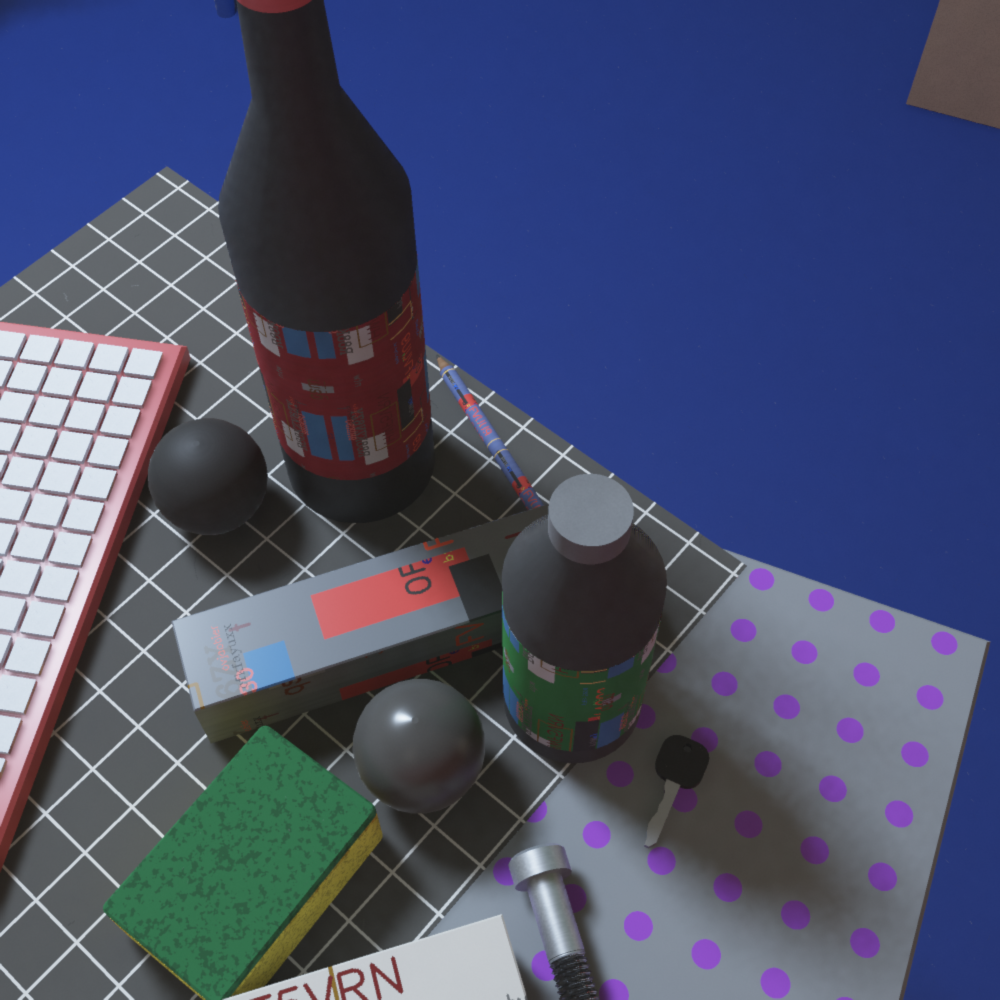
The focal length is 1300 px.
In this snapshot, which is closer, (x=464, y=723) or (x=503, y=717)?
(x=464, y=723)

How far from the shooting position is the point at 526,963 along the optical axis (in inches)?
21.25

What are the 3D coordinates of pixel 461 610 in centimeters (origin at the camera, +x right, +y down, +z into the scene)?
(-1.7, 4.9, 58.3)

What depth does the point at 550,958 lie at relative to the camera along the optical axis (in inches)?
20.68

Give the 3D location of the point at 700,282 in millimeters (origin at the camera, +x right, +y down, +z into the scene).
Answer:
(249, -270, 1618)

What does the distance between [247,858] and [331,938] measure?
0.176 feet

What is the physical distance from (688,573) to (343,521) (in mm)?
172

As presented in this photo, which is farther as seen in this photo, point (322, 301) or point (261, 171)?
point (322, 301)

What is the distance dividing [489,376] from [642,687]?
1021mm

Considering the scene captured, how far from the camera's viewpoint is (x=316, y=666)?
0.57 m

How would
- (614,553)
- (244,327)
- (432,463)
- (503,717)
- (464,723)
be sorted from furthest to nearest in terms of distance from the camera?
(244,327) → (432,463) → (503,717) → (464,723) → (614,553)

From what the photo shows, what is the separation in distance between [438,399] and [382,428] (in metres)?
0.11

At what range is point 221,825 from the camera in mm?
533

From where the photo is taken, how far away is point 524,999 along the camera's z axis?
0.49 metres

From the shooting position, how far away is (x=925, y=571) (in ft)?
4.60

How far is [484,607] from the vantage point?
583mm

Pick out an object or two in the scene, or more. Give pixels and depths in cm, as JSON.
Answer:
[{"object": "pen", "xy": [489, 435], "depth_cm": 66.9}, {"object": "box", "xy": [347, 629], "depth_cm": 57.8}]

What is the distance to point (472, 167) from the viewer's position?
1.73 metres
